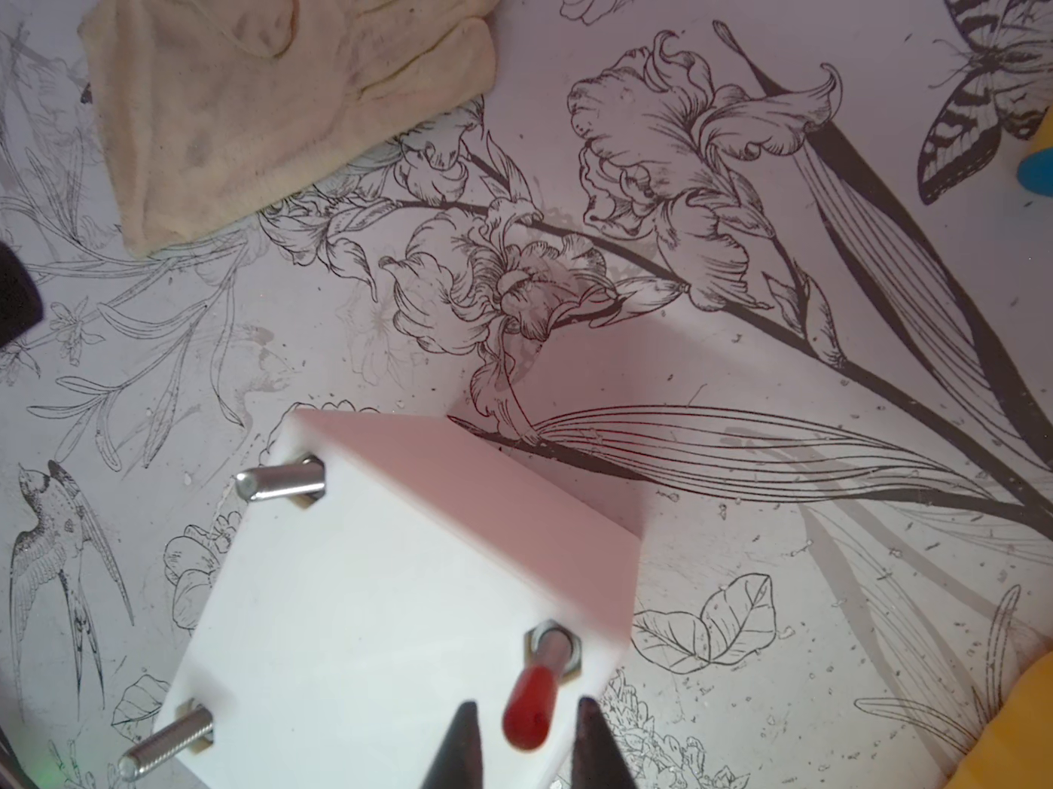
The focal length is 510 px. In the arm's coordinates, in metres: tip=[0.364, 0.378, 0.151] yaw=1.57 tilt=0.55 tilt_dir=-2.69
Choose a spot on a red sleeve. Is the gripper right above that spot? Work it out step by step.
Red sleeve: pixel (528, 716)
Going straight down, the gripper lands at: (526, 733)
Offset right in the image: about 0.000 m
Offset up in the image: about 0.003 m
Image right, in the arm's axes = (cos(yaw), sin(yaw)) = (cos(1.57), sin(1.57)) = (0.001, 1.000)
Image up, in the arm's axes = (-sin(yaw), cos(yaw)) = (-1.000, 0.001)
Move = offset right * image right + offset up * image up = 0.000 * (0.001, 1.000) + 0.003 * (-1.000, 0.001) = (-0.003, 0.000) m
Target = tip + move = (0.364, 0.378) + (-0.003, 0.000) = (0.361, 0.378) m
Distance to move = sqrt((-0.003)^2 + 0.000^2) = 0.003 m
Lined up (within 0.02 m)? 0.003 < 0.02, so yes
